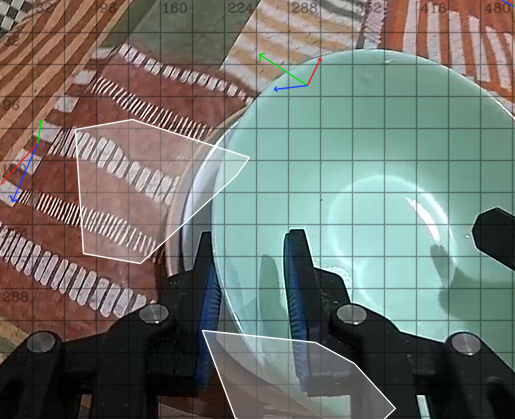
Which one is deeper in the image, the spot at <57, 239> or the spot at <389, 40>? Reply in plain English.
My answer is the spot at <389, 40>.
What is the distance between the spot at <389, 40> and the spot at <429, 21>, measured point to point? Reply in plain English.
Somewhere around 7.1 cm.
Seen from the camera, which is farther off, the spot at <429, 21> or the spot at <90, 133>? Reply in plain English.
The spot at <429, 21> is further away.
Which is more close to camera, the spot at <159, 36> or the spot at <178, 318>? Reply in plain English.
The spot at <178, 318> is the nearer one.
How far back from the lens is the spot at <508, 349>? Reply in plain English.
Its depth is about 11.9 cm.
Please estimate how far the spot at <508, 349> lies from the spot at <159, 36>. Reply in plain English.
Best guess: 26.1 cm.
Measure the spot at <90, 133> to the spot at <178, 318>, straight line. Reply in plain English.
14.9 cm or so.
